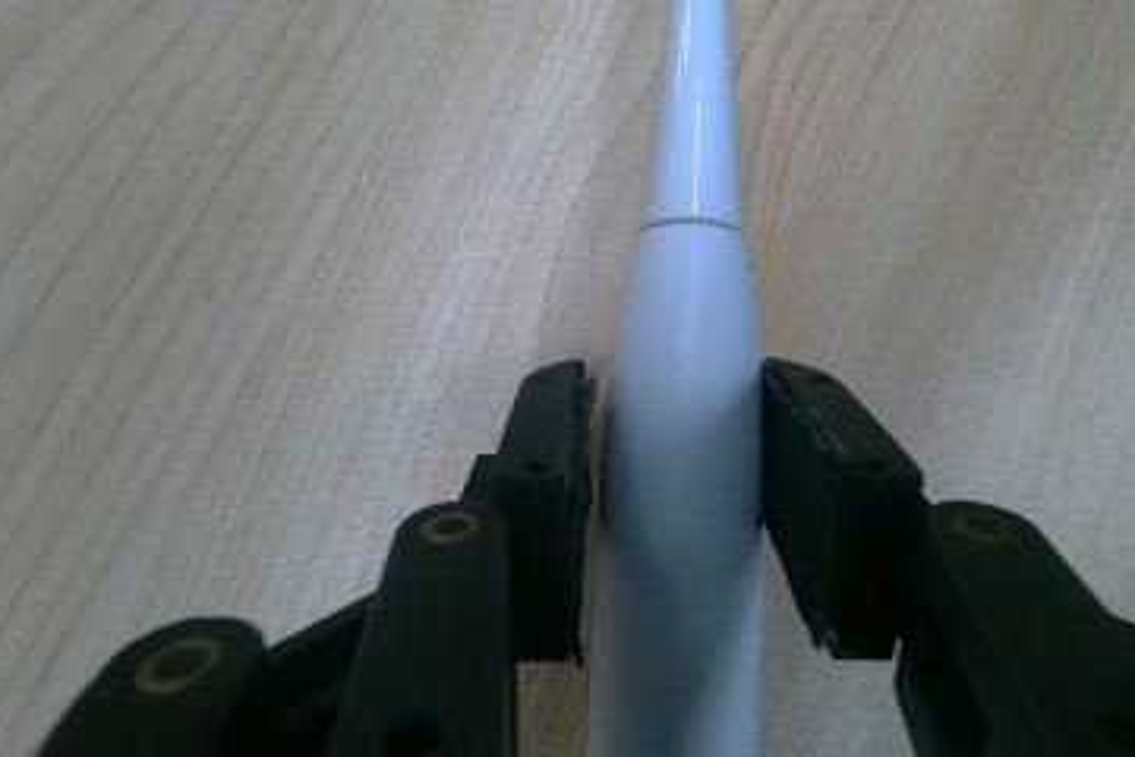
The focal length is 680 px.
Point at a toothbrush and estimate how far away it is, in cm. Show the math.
Pixel: (679, 619)
Edges: (612, 377), (757, 381)
Apparent size = sqrt((757 - 612)^2 + (381 - 377)^2) = 145 px
Real size ≈ 1.9 cm
Depth = focal length * real size / apparent size = 680 * 1.9 / 145 = 8.9 cm
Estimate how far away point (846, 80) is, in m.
0.122
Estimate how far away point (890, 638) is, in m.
0.077
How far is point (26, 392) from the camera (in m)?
0.111
